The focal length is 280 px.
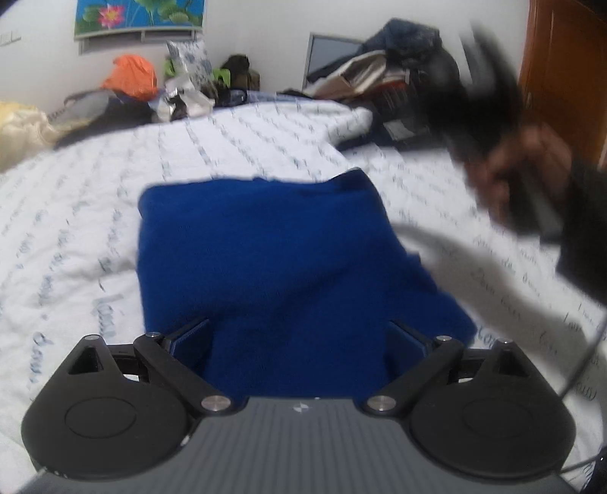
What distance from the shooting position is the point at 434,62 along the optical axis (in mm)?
1330

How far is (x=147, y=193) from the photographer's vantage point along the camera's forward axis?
0.250 metres

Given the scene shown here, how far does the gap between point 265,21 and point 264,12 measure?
0.103m

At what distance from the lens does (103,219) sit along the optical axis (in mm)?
262

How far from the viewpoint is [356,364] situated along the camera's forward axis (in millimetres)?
145

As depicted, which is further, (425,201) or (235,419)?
(425,201)

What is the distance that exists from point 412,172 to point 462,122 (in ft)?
1.048

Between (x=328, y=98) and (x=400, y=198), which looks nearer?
(x=400, y=198)

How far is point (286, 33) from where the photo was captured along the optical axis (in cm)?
200.4

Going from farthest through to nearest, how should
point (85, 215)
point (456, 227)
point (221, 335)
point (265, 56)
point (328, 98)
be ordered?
point (265, 56), point (328, 98), point (456, 227), point (85, 215), point (221, 335)

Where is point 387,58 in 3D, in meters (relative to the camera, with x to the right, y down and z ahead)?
(0.544, -1.221, 1.388)

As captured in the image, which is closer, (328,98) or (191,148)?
(191,148)

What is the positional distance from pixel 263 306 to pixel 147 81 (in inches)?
59.06

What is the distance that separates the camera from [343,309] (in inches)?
6.88

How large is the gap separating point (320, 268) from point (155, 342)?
0.126 meters

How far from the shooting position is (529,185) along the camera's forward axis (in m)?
0.144

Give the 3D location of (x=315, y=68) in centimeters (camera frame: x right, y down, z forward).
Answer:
(13.6, -158.8, 203.7)

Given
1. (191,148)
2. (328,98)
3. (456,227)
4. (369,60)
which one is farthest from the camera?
(328,98)

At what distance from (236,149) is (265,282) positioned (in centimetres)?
36.3

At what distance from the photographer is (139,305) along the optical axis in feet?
0.603

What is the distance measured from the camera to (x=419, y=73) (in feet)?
4.413

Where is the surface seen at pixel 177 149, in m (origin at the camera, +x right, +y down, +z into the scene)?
(-0.219, -0.190, 0.450)

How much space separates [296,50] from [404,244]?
100.63 inches
